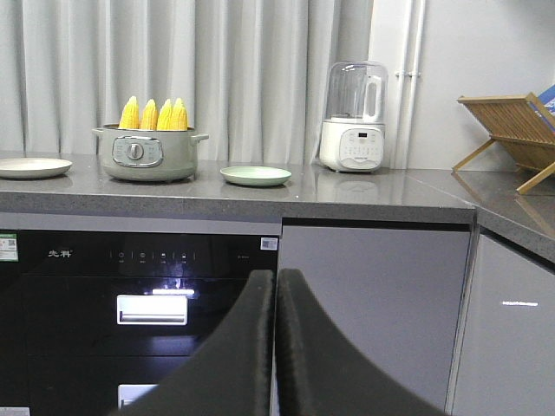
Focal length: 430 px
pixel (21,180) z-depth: 41 inches.
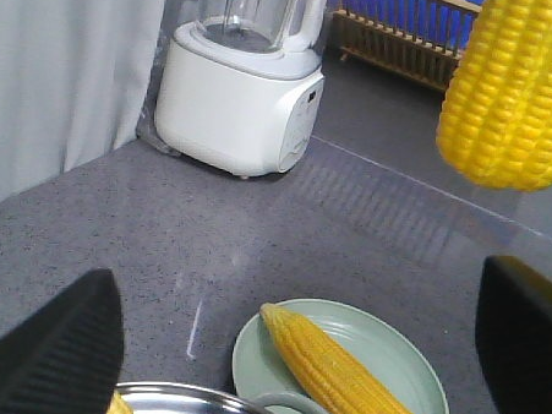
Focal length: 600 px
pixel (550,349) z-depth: 4 inches.
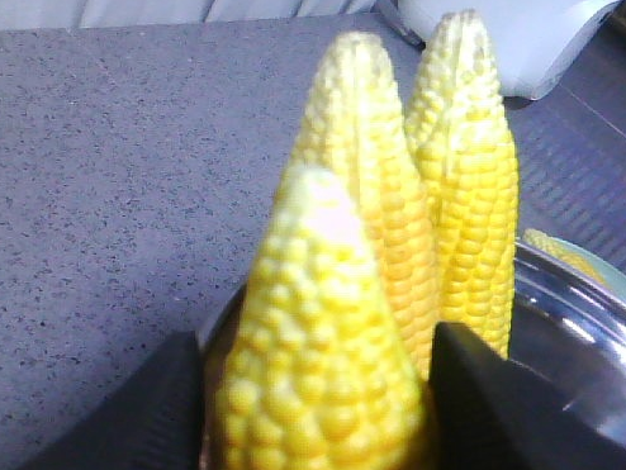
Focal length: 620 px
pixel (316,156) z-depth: 6 inches.
